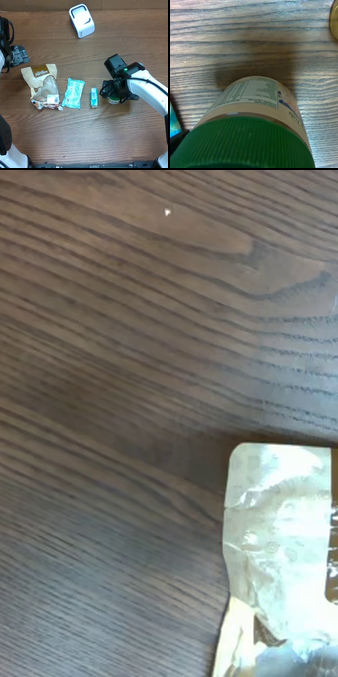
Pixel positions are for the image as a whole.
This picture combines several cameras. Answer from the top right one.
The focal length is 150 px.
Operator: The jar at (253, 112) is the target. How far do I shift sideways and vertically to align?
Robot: 0.3 inches left, 1.2 inches up
